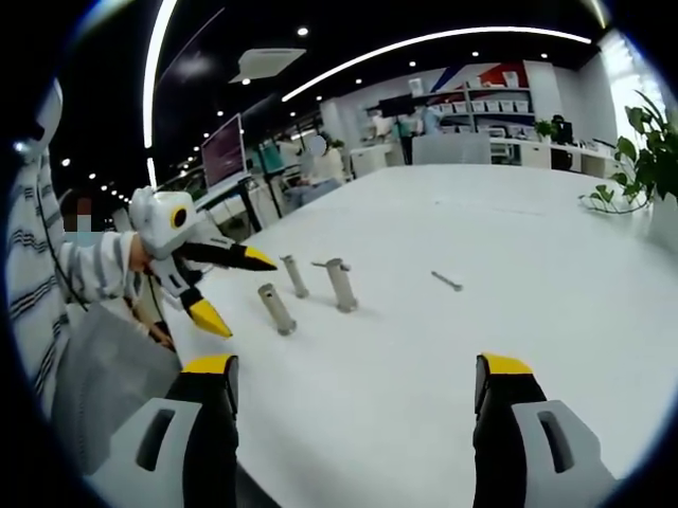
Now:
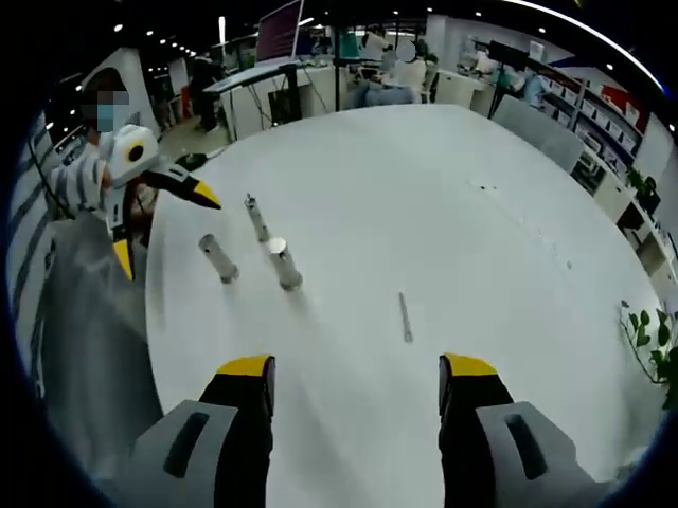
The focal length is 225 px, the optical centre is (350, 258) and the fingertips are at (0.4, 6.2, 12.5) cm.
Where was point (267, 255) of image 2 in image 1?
[315, 301]
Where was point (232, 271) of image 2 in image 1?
[290, 323]
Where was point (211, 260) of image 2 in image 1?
[270, 309]
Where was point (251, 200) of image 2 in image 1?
[287, 258]
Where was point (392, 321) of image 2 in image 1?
[440, 286]
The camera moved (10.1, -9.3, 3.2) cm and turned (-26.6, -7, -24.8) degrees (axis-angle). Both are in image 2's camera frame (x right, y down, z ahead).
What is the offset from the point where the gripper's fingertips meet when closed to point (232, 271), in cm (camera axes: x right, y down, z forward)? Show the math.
Same point in image 1: (290, 323)
Lens distortion: too large to triangulate
Depth ≈ 23.8 cm
Right of the camera ≈ -13.8 cm
Down from the camera ≈ 1.5 cm
Offset = (right, down, depth) - fingertips = (-13.8, 1.5, 23.8) - (0.4, 6.2, 12.5) = (-14.2, -4.7, 11.3) cm
Between the fingers? no
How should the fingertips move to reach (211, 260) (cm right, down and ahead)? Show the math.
Same point in image 1: (270, 309)
Lens distortion: too large to triangulate
Depth ≈ 20.7 cm
Right of the camera ≈ -14.8 cm
Down from the camera ≈ 0.2 cm
Offset = (right, down, depth) - fingertips = (-14.8, 0.2, 20.7) - (0.4, 6.2, 12.5) = (-15.2, -6.0, 8.2) cm
Between the fingers? no
